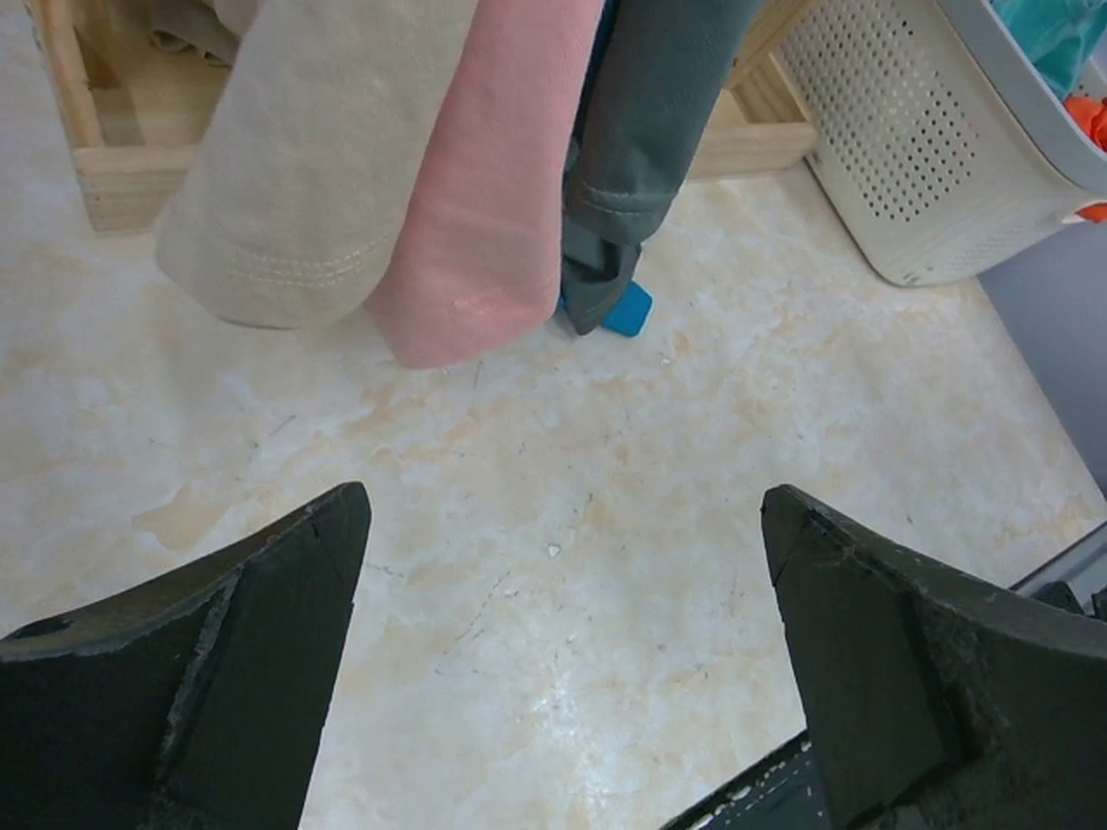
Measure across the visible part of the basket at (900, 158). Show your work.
Actual span ≈ 19.0 cm
Edges: (823, 186), (1030, 62)
Span in pixels = √((1030 − 823)² + (186 − 62)²) = 241 px
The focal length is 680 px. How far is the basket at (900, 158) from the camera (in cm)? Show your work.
Distance from the camera = focal length × actual span ÷ span in pixels = 680 × 19.0 ÷ 241 = 53.6 cm
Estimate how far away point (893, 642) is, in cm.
9.1
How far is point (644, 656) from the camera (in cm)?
40.9
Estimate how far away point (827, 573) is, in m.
0.113
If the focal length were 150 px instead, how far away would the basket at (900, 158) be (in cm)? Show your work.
Distance from the camera = focal length × actual span ÷ span in pixels = 150 × 19.0 ÷ 241 = 11.8 cm
